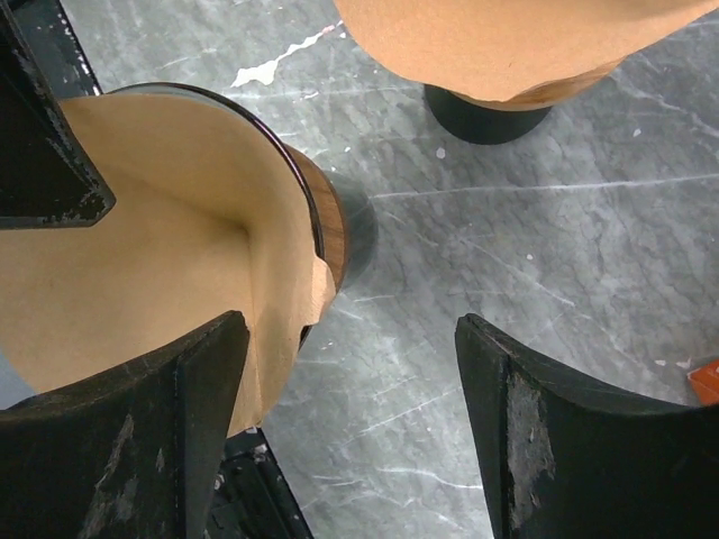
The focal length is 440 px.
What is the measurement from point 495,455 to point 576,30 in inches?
4.16

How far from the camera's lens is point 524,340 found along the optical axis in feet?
1.062

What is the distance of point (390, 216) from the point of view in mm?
329

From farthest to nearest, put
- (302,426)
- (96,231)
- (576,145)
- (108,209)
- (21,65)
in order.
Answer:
(302,426) > (576,145) > (96,231) > (108,209) > (21,65)

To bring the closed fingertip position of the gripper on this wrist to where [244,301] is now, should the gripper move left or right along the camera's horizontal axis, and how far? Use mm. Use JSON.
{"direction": "left", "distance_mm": 48}

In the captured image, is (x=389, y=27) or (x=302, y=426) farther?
(x=302, y=426)

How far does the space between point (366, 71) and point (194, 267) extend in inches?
8.32

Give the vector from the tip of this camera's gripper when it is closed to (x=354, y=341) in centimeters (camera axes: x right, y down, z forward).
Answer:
(-0.7, 4.2, 19.5)

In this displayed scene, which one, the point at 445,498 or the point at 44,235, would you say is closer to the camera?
the point at 44,235

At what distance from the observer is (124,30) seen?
1.136 ft

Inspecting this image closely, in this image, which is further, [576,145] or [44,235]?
[576,145]

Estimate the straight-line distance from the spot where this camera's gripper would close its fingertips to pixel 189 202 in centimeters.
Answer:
8.5

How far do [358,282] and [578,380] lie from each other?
25.7cm

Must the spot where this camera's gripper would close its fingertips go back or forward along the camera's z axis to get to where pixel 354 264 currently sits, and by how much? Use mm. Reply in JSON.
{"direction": "forward", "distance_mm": 187}

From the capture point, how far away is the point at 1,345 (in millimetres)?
133

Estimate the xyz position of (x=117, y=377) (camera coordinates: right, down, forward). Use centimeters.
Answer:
(-5.1, 2.3, 8.9)

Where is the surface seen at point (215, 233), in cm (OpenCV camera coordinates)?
(-6.5, -1.4, 18.7)

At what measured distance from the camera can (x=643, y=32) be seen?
92 mm

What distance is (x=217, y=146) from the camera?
141 millimetres

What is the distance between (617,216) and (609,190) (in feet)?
0.061

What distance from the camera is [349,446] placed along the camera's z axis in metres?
0.355

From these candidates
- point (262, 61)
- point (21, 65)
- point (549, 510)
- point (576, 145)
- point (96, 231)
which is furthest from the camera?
point (262, 61)

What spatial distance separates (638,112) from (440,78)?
252 millimetres

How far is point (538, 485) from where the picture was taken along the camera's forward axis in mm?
81

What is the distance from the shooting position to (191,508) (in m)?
0.103

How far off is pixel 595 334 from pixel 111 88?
0.420 m

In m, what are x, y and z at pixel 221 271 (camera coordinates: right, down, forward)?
(-0.061, 0.002, 0.184)
